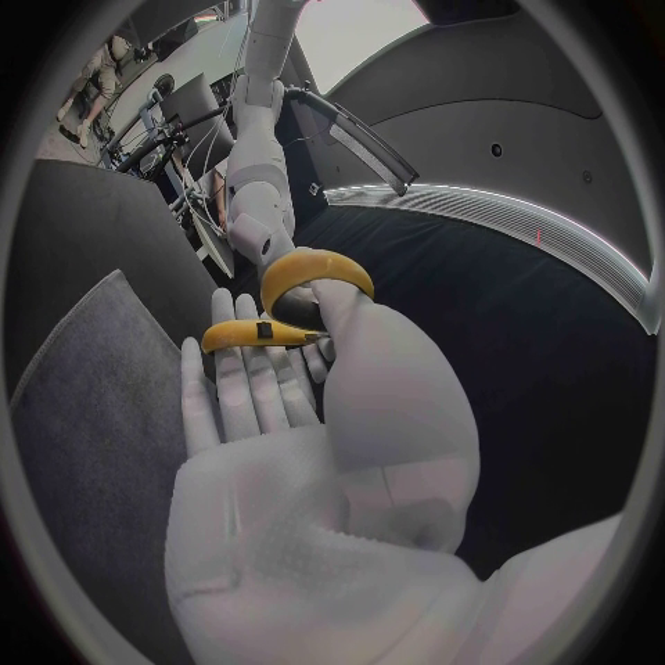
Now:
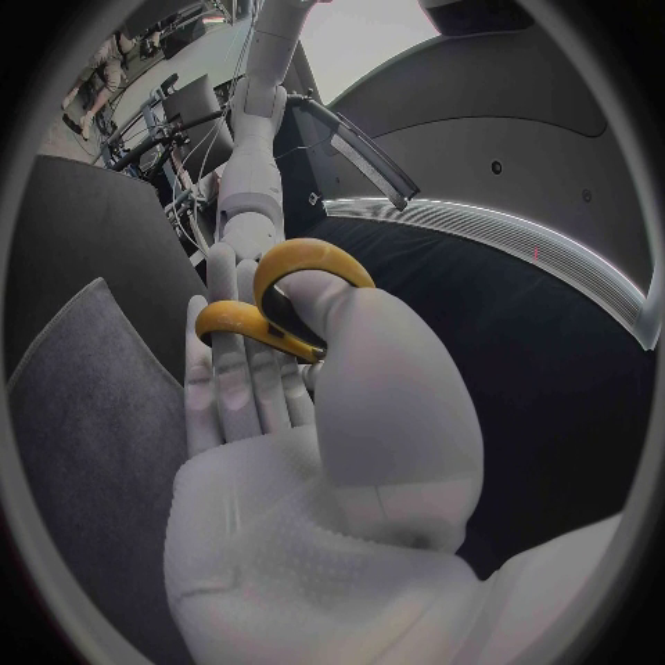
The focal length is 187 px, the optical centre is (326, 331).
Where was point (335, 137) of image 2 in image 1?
[334, 127]
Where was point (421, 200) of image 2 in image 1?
[422, 185]
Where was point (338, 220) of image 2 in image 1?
[340, 209]
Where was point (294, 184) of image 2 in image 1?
[294, 176]
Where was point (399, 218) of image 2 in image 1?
[400, 204]
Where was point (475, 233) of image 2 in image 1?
[477, 216]
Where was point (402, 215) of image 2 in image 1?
[403, 201]
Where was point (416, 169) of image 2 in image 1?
[416, 155]
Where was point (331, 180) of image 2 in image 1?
[332, 170]
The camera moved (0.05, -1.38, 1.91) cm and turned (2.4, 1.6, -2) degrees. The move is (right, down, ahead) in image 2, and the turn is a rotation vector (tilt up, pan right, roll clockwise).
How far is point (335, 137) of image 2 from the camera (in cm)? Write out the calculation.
Match in image 1: (334, 127)
Lens distortion: too large to triangulate
Depth by eye ≈ 55.3 cm
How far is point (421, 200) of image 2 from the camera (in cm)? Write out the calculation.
Match in image 1: (422, 185)
Lens distortion: too large to triangulate
Depth by eye ≈ 129.2 cm
